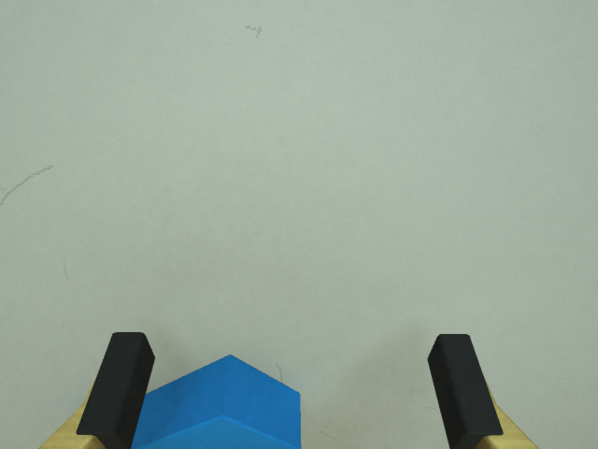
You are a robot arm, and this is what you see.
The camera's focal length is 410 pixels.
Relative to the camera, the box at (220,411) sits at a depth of 14.1 cm.
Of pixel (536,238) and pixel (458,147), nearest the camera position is pixel (458,147).
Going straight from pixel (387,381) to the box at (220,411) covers 7.1 cm.
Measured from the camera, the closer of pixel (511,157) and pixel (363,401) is pixel (511,157).
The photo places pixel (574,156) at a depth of 9.8 cm.
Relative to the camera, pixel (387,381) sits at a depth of 17.3 cm.
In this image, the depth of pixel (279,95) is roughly 8.6 cm.
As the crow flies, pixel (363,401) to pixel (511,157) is 13.2 cm.
